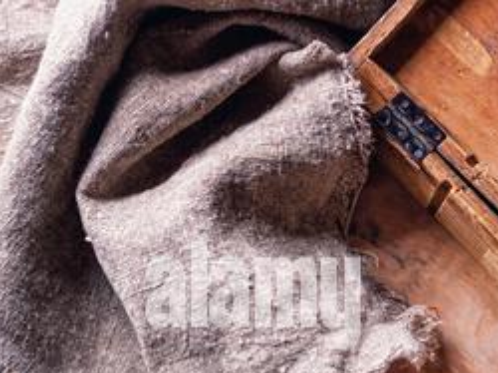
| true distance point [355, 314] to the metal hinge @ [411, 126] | 9.5 centimetres |
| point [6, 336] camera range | 81.0 centimetres |
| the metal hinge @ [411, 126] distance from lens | 75.6 centimetres |
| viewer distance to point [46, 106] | 78.0 centimetres |
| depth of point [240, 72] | 77.3 centimetres |
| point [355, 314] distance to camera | 76.3 centimetres |
